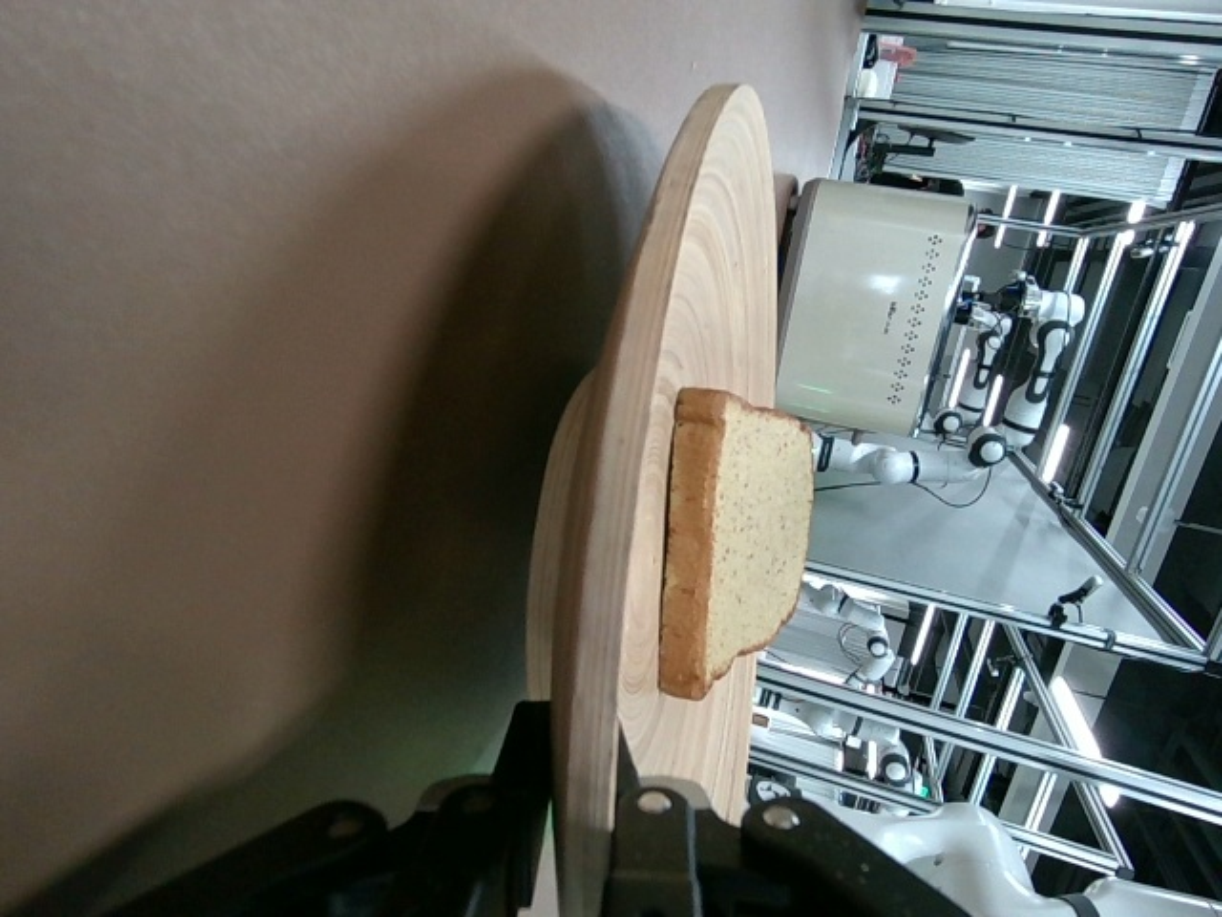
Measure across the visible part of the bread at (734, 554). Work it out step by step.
Physical size ≈ 7.6 cm
Endpoints: (724, 676), (747, 402)
Size in the image = √((747 - 724)² + (676 - 402)²) = 275 px
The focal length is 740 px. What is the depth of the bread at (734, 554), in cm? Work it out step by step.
Distance = focal length · physical size / size in the image = 740 · 7.6 / 275 = 20.5 cm
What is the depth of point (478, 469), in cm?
17.8
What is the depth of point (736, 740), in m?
0.288
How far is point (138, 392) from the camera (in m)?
0.084
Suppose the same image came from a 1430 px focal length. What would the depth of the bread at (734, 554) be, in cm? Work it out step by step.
Distance = focal length · physical size / size in the image = 1430 · 7.6 / 275 = 39.5 cm
